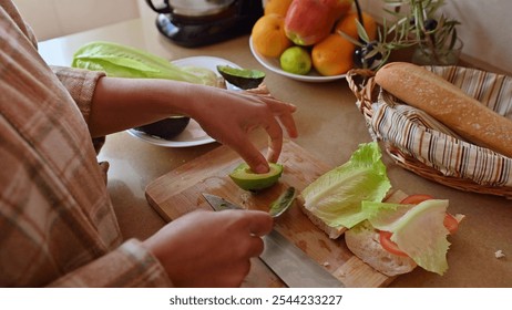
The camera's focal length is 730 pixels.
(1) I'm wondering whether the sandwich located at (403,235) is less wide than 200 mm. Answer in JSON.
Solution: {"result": true}
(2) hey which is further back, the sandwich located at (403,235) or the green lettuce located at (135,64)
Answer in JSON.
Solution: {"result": "green lettuce"}
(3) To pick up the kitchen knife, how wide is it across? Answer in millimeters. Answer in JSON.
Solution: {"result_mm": 44}
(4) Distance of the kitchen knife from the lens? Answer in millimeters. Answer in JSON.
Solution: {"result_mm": 974}
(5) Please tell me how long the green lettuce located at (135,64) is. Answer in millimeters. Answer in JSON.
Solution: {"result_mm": 248}
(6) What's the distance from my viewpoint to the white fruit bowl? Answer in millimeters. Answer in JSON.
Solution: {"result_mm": 1324}
